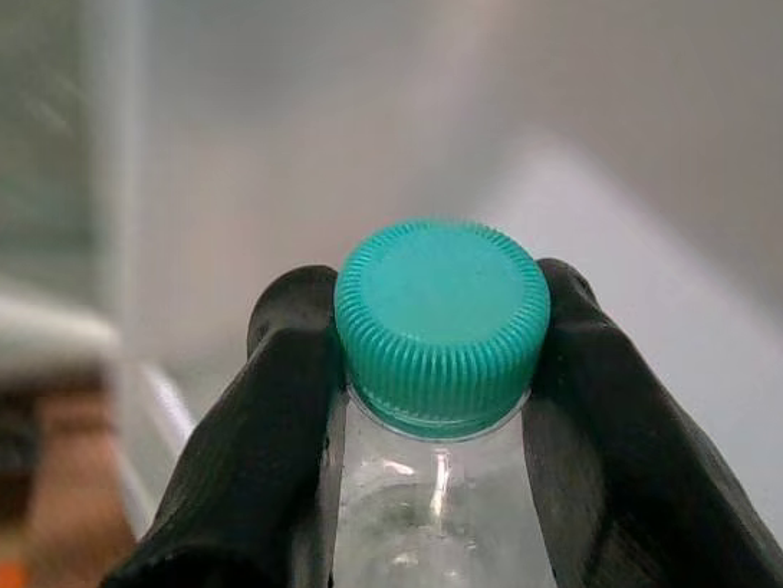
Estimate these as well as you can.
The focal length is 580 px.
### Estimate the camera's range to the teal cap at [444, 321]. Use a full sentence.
The camera's distance to the teal cap at [444, 321] comes out to 7.5 cm.

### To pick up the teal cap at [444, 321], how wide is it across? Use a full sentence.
To fit around the teal cap at [444, 321], the fingers should spread 2.7 cm.

